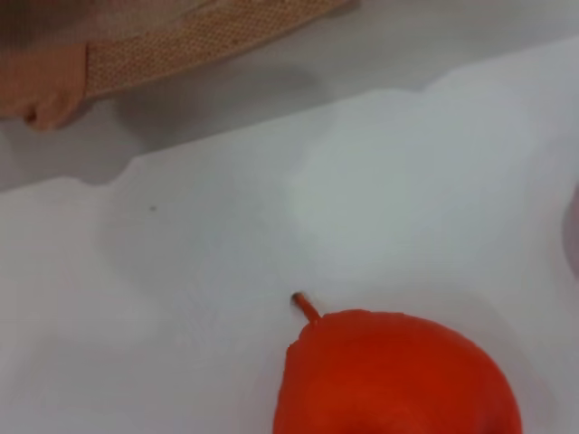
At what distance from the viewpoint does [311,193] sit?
0.27 metres

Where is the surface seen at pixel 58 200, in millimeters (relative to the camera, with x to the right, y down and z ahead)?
(-118, -9, 275)

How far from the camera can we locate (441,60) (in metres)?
0.29

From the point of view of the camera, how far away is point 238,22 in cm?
23.4

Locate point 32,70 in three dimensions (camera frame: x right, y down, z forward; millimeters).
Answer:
(-114, -64, 240)

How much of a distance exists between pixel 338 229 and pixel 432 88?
0.09m

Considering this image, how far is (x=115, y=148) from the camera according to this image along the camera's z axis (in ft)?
0.93

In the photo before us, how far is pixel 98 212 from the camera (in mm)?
271

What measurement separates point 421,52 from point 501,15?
0.05 metres

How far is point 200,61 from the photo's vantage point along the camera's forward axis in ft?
0.78

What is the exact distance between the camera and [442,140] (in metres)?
0.27

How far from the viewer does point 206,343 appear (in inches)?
9.76

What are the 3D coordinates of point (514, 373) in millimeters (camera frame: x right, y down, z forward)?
(93, 67, 237)

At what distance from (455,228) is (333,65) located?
0.351ft

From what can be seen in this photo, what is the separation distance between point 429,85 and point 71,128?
187mm

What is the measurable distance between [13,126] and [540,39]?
0.915ft

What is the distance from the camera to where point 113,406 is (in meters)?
0.24

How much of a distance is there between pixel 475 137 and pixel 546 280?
7.6cm
